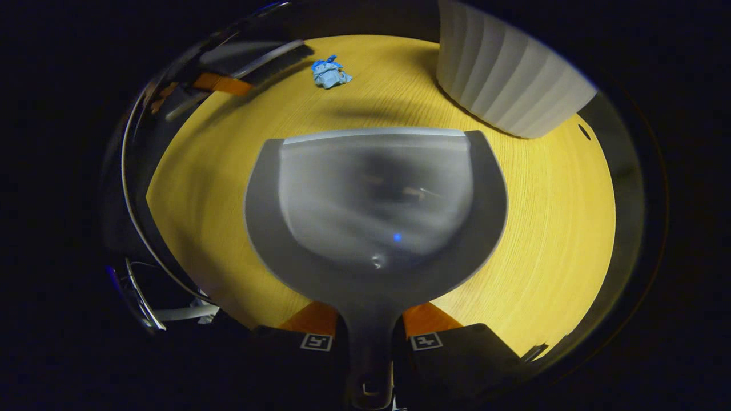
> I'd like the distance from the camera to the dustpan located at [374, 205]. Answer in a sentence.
It's roughly 14.7 centimetres from the lens.
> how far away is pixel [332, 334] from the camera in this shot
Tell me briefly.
Close to 6.9 centimetres.
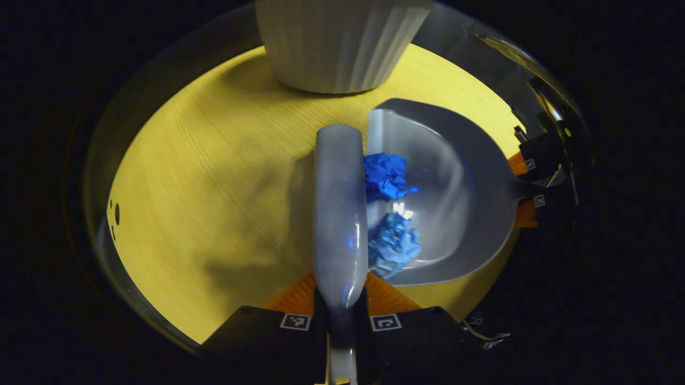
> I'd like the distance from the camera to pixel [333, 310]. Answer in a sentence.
It's roughly 8.6 centimetres from the lens.
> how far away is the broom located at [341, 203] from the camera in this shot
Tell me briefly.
Close to 10.9 centimetres.
